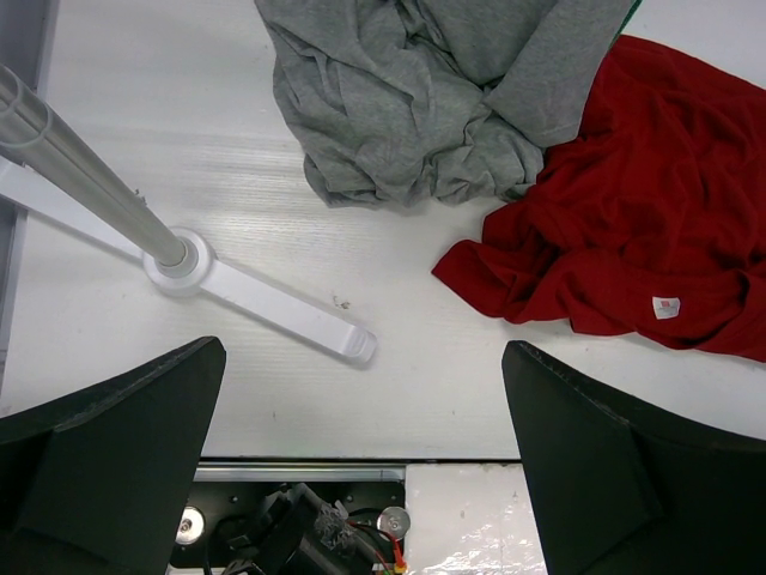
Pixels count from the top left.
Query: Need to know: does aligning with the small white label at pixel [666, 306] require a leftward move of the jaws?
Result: No
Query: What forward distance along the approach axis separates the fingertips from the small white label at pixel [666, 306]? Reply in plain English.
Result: For the fingertips to be even with the small white label at pixel [666, 306], the arm must advance 20 centimetres.
